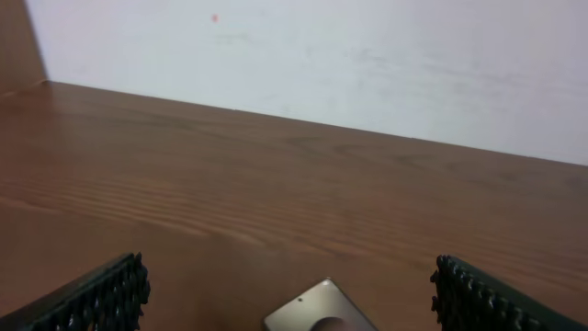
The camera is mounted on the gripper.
Q1. How far left/right must the TCP travel to sit in line with the phone located at column 322, row 311?
[1] left 2.3 centimeters
[2] right 2.3 centimeters
A1. [2]

Q2. Which vertical adjustment, up or down in the camera picture, aims the jaws straight at the phone located at column 322, row 311?
[1] up
[2] down
A2. [2]

Q3. Please estimate how far the phone located at column 322, row 311 lies ahead of the gripper tips along its pointing axis.
[1] 6.2 centimeters
[2] 30.5 centimeters
[3] 17.9 centimeters
[4] 10.5 centimeters
A3. [4]

